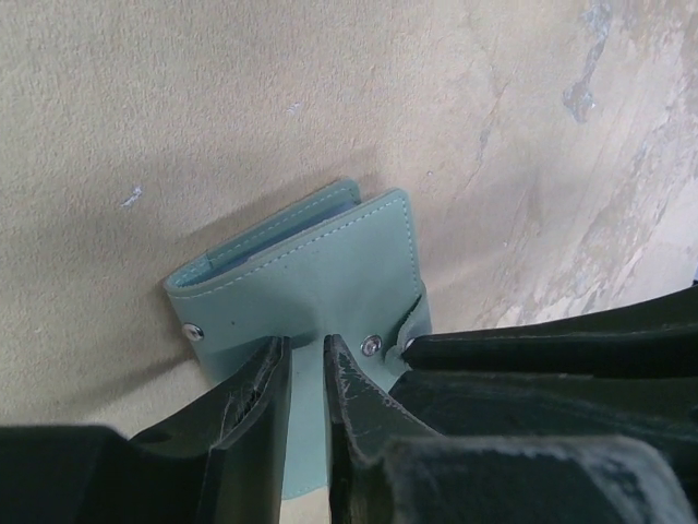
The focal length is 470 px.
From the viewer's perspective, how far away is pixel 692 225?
0.472 metres

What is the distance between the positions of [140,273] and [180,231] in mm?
16

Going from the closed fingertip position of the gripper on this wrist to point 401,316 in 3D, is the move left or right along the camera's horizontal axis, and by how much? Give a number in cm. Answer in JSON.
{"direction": "right", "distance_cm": 3.3}

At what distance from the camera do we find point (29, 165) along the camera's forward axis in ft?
0.340

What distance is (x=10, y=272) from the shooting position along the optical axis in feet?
0.352

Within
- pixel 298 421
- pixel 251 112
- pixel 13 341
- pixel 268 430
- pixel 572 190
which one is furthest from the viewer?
pixel 572 190

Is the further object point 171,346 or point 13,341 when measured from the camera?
point 171,346

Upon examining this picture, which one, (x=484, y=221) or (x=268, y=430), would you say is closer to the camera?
(x=268, y=430)

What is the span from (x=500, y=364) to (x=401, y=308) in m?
0.041

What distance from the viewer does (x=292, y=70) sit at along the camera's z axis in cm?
13.9

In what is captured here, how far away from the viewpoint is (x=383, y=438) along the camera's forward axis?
0.071 m

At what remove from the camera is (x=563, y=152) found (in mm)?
261

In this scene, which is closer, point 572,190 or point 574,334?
point 574,334

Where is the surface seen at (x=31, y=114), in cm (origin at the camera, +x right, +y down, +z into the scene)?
(-7.1, -3.3, 10.1)

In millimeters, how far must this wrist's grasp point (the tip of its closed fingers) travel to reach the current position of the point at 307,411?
33

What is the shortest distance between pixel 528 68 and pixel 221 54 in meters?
0.151

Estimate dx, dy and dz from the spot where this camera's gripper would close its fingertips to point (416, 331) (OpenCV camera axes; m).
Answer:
(0.038, -0.001, 0.029)

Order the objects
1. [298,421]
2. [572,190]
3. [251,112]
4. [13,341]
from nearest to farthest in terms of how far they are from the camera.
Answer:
[13,341] → [251,112] → [298,421] → [572,190]

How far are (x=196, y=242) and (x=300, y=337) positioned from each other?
4.5cm

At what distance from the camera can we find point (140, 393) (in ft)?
0.457

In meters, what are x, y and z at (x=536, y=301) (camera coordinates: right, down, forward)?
(0.117, 0.025, 0.297)

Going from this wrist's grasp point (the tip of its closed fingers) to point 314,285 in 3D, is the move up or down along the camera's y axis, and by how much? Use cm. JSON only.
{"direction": "up", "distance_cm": 1.9}

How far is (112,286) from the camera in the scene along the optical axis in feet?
0.407

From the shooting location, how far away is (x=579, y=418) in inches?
4.61

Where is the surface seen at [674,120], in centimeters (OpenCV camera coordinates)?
(23.9, -10.4, 35.2)

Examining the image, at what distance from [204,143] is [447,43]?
0.104m

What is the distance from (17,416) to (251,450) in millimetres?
87
